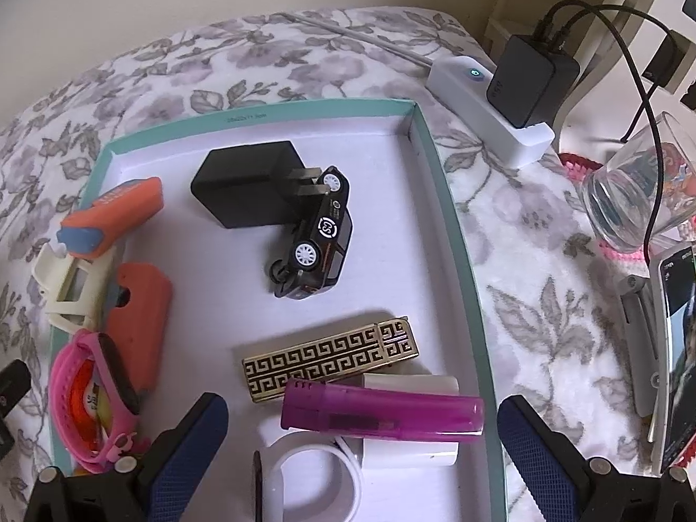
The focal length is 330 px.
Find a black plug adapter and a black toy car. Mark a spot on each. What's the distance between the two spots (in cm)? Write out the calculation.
Black plug adapter: pixel (531, 81), depth ≈ 15.3 cm
Black toy car: pixel (311, 269), depth ≈ 13.9 cm
Gap across the image ≈ 18.3 cm
Depth gap = 15.3 − 13.9 = 1.4 cm
Total distance = √(gap across the image² + depth gap²) = √(18.3² + 1.4²) = 18.4 cm
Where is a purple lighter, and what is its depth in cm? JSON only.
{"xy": [328, 408], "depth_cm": 11.4}
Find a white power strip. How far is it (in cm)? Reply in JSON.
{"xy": [458, 81], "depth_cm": 20.8}
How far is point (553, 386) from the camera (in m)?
0.164
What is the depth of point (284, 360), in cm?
14.1
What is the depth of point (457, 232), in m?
0.158
